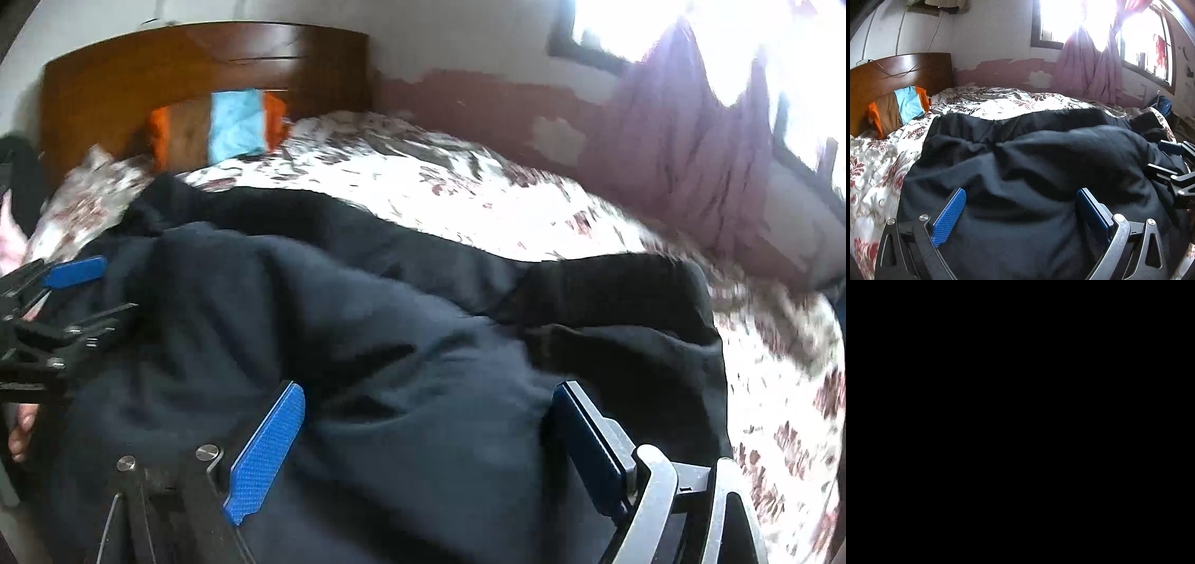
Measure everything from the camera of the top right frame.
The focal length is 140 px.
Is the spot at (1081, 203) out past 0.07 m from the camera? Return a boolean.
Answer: true
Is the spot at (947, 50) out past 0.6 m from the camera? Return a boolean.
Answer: true
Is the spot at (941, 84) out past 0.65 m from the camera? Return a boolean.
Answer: true
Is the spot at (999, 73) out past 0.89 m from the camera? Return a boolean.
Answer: true
